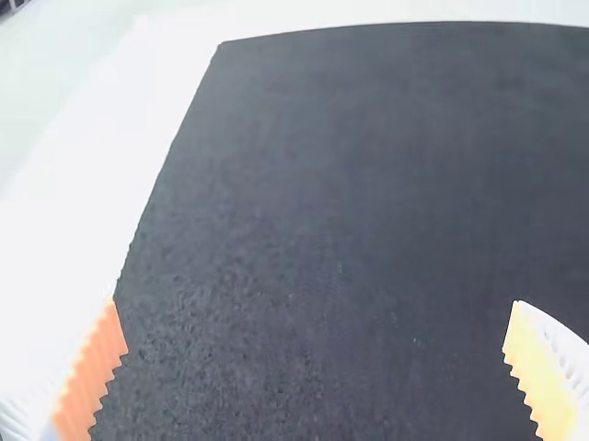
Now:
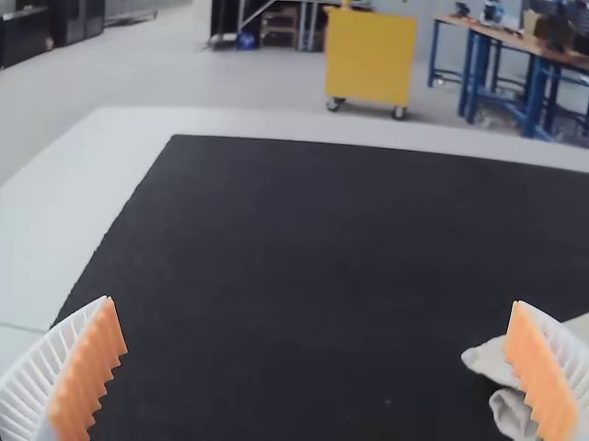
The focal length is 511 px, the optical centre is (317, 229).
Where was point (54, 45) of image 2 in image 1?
out of view
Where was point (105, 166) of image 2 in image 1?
[131, 117]
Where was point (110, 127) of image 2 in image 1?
[143, 49]
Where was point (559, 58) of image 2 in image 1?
out of view
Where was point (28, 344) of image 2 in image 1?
out of view
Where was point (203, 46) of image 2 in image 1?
out of view
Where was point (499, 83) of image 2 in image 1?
out of view
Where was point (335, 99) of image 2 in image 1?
out of view
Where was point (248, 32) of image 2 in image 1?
out of view
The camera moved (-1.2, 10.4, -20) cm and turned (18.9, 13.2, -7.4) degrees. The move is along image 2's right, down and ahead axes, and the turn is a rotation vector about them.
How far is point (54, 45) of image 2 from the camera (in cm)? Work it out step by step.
Match in image 1: out of view, so can't triangulate
Estimated depth ~ 544.1 cm
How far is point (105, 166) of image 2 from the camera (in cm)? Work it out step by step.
Match in image 1: (131, 117)
Lens distortion: too large to triangulate
Estimated depth ~ 70.8 cm
